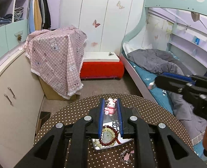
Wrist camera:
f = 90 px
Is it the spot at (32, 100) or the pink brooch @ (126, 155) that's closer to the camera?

the pink brooch @ (126, 155)

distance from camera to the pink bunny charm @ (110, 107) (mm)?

126 millimetres

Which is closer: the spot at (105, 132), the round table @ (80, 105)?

the spot at (105, 132)

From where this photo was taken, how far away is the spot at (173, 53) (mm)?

1552 millimetres

